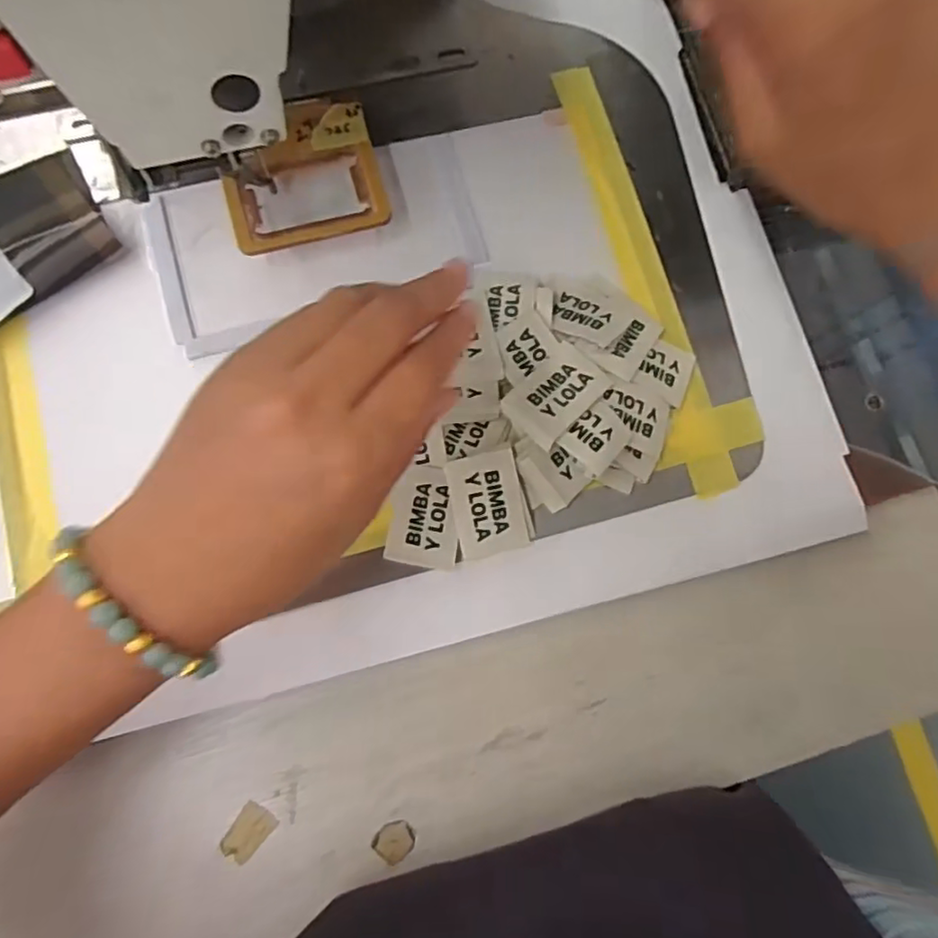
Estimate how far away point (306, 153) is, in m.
0.32
